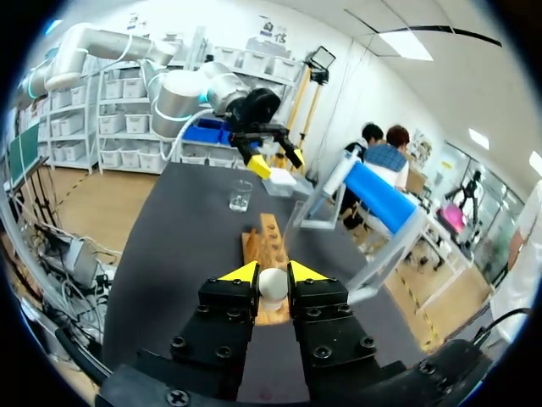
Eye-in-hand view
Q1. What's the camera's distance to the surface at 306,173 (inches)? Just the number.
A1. 115.1

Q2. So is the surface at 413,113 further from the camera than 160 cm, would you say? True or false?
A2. true

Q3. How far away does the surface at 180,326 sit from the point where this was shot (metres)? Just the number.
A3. 0.222

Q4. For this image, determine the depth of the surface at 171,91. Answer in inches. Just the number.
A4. 10.9

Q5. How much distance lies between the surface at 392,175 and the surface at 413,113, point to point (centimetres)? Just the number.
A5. 324.4

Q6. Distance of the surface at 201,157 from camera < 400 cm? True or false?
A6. true

